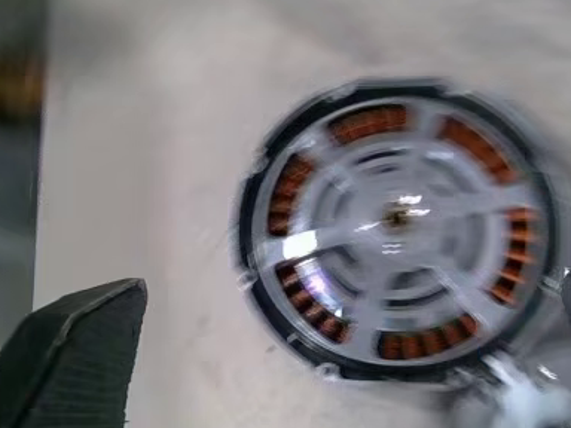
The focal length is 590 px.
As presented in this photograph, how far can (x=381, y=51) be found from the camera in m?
0.211

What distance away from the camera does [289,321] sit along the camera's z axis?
16.0 cm

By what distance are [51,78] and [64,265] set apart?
74mm

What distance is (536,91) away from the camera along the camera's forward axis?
0.193 m

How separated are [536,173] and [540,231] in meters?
0.017

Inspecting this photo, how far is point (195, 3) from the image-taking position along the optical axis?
23.0 centimetres

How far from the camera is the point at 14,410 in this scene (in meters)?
0.062

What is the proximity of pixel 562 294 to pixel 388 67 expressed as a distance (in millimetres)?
125

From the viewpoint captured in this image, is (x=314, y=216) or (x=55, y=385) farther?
(x=314, y=216)

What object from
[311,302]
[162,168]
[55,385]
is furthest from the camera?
[162,168]

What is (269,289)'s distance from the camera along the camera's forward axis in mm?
163

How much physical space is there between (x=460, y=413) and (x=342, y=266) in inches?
1.93

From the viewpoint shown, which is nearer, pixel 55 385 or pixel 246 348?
pixel 55 385

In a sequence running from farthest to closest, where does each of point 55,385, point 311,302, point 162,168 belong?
point 162,168, point 311,302, point 55,385

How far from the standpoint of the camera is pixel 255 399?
0.181 meters

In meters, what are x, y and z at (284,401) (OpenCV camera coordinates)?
(0.000, 0.058, 0.179)

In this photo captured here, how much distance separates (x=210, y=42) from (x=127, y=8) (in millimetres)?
38

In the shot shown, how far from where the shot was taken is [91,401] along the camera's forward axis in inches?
3.06

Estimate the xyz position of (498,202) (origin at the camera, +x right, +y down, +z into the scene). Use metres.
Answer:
(0.057, -0.003, 0.157)

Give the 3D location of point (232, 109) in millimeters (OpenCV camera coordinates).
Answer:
(-18, -37, 213)

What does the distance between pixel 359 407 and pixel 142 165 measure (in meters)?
0.111

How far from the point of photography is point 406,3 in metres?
0.215

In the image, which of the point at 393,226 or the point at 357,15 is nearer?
the point at 393,226
